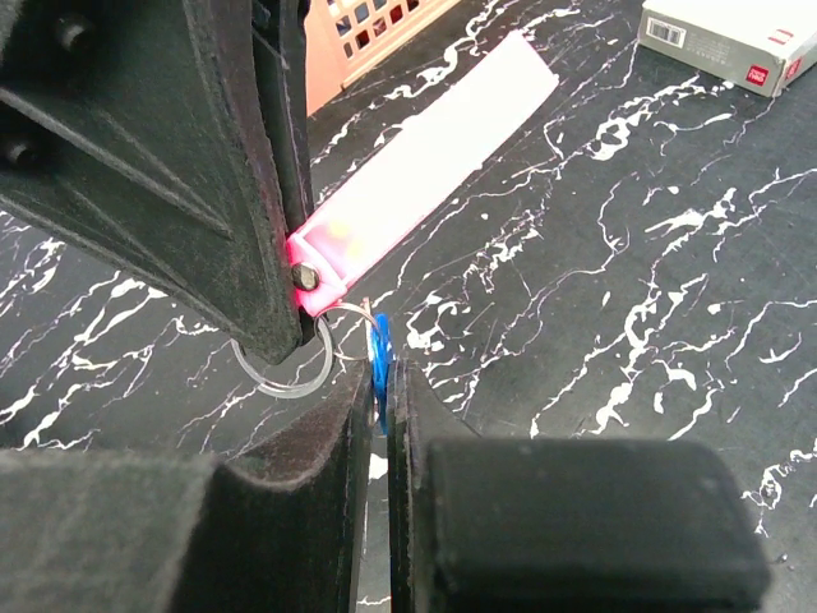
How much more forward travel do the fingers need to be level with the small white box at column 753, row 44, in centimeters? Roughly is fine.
27
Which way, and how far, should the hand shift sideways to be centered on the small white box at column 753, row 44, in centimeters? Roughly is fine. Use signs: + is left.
-25
